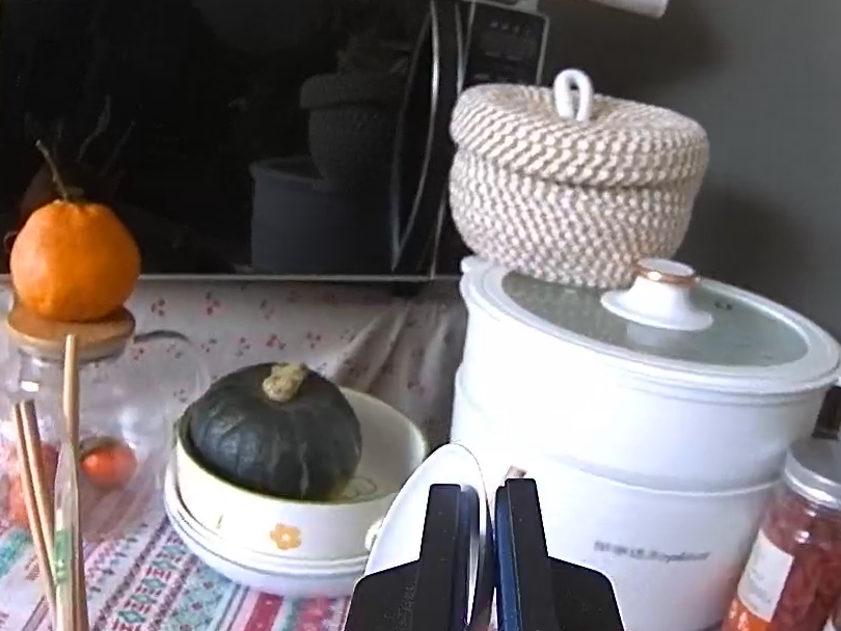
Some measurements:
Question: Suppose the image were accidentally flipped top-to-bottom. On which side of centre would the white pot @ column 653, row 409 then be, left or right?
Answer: Right

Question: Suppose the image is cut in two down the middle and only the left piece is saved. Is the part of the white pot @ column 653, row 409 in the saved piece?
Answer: No

